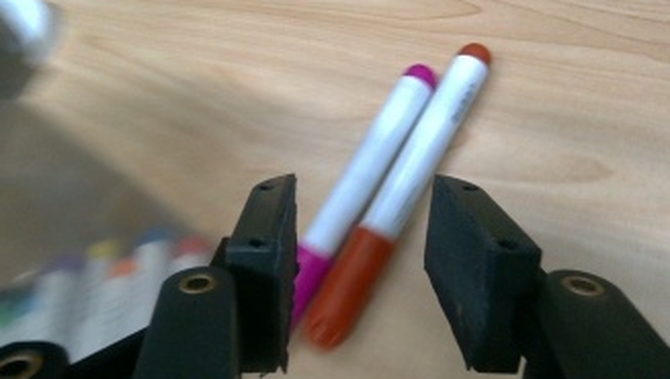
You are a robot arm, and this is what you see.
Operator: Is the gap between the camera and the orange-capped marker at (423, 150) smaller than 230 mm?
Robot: yes
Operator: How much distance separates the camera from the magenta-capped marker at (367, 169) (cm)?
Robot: 17.4
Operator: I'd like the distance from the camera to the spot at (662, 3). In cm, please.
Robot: 17.9
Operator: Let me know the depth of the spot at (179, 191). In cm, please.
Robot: 21.7
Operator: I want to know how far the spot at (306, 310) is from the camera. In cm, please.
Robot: 16.7
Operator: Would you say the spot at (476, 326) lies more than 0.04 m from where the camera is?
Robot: yes
